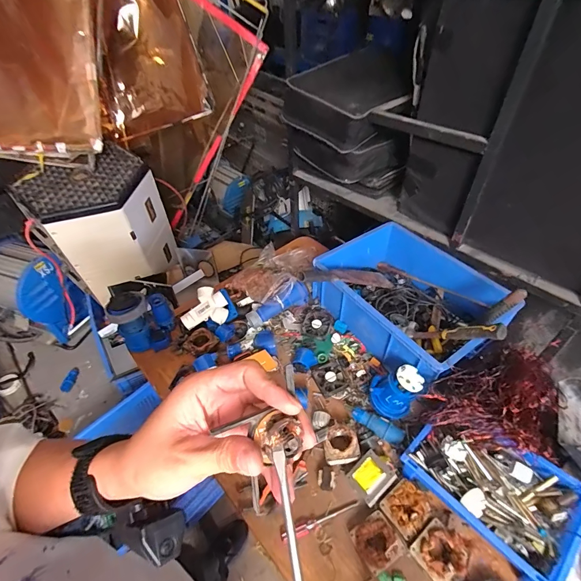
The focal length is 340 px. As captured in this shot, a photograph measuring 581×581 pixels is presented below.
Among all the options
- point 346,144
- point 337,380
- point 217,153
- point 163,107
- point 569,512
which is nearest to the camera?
point 569,512

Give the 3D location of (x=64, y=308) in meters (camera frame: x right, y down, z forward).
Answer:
(-1.157, 0.093, 1.742)

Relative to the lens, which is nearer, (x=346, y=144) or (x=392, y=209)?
(x=346, y=144)

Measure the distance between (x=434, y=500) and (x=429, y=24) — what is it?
1.15 meters

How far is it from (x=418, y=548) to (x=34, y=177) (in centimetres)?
166.5

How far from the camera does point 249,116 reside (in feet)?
6.97

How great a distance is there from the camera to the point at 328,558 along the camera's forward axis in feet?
2.29

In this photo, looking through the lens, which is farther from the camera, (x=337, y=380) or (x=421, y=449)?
(x=337, y=380)

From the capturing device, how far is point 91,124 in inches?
50.61

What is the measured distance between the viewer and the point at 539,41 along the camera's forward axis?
0.69 m

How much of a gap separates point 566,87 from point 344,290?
0.64 m

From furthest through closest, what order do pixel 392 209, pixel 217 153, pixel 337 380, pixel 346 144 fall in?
pixel 217 153, pixel 392 209, pixel 346 144, pixel 337 380

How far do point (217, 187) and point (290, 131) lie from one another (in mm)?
1203

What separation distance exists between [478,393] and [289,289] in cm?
56.9

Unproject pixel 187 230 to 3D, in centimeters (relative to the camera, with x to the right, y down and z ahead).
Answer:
(-62.4, -36.3, 205.1)

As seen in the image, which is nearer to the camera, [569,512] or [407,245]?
[569,512]

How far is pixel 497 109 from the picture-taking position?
821 millimetres

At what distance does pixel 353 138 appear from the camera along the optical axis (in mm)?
1071

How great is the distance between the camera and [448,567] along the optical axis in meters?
0.66

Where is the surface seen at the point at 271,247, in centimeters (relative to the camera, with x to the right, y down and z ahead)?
(-7.6, -16.9, 133.8)

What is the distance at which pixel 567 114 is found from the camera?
28.40 inches

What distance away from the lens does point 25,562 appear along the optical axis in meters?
0.29

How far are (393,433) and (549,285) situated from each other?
1.957 ft
